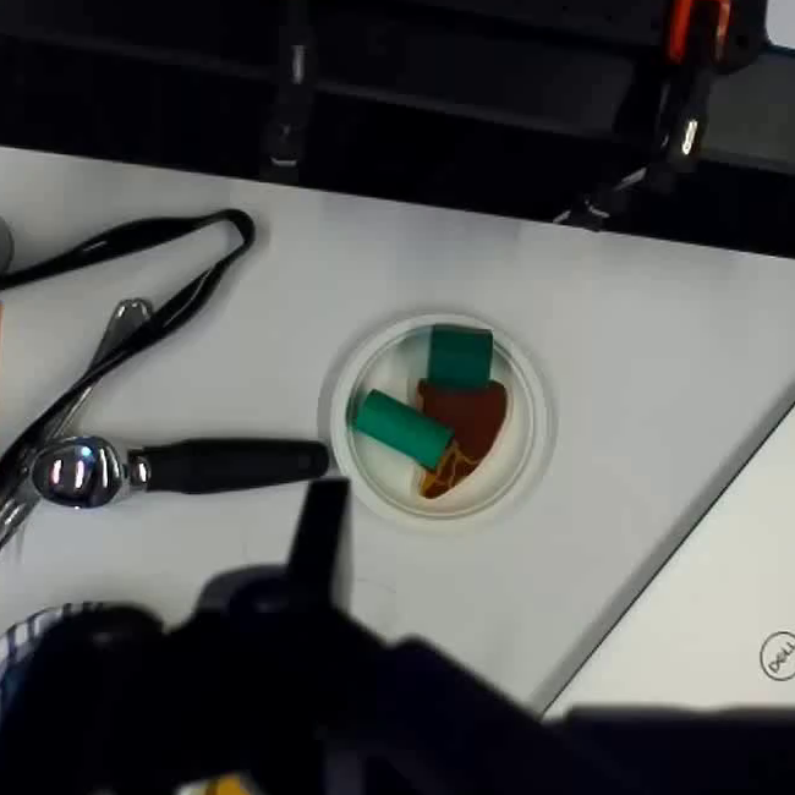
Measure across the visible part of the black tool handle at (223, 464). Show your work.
Actual size ≈ 12.5 cm
Opposite edges: (129, 469), (328, 460)
Size in the image = sqrt((328 - 129)^2 + (469 - 460)^2) = 199 px
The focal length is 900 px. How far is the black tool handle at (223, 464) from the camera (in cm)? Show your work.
Depth = focal length * actual size / size in the image = 900 * 12.5 / 199 = 56.5 cm
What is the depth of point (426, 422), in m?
0.585
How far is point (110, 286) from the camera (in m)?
0.577
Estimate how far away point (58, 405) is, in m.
0.553
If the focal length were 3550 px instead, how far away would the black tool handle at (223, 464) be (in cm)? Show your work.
Depth = focal length * actual size / size in the image = 3550 * 12.5 / 199 = 223.0 cm
